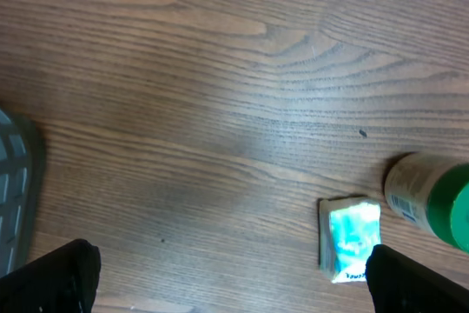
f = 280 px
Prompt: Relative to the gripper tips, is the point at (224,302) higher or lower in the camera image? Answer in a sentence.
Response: In the camera image, the point at (224,302) appears lower than the gripper tips.

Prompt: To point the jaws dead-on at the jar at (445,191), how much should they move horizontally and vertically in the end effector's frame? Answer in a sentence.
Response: In the gripper's own frame, pointing the fingers straight at the jar at (445,191) calls for a shift of 0.154 metres right and 0.038 metres down.

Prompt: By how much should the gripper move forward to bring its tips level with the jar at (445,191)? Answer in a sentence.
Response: Measured along the approach axis, the fingertips are short of the jar at (445,191) by 0.099 metres.

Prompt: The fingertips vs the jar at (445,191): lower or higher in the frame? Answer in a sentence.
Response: In the frame, the fingertips appear lower than the jar at (445,191).

